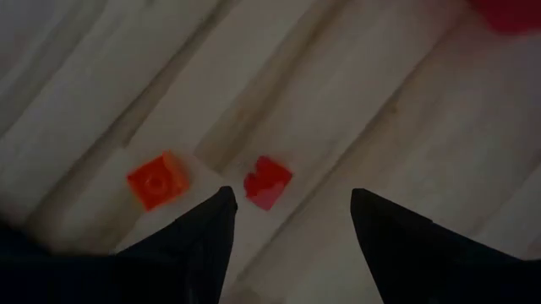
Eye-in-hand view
The gripper's remaining advance to be level with the orange block at (158, 179) is 77 millimeters.
To grasp the orange block at (158, 179), the jaws have to slide left.
The gripper's remaining advance to be level with the red block at (268, 181) is 75 millimeters.
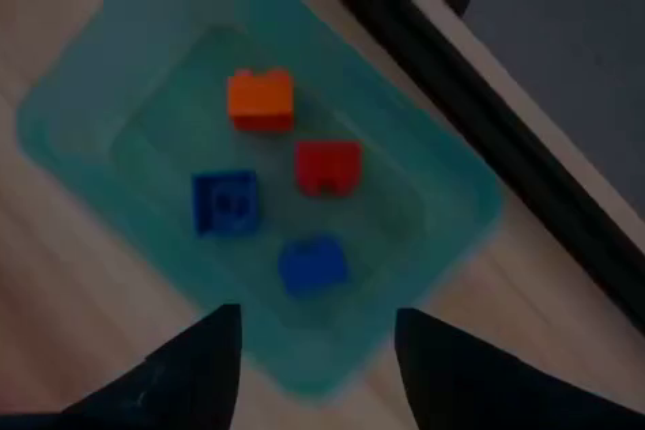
The gripper's remaining advance to be level with the red block at (327, 166) is 122 millimeters.
To grasp the orange block at (260, 98), the jaws have to slide left.
The gripper's remaining advance to be level with the orange block at (260, 98) is 134 millimeters.
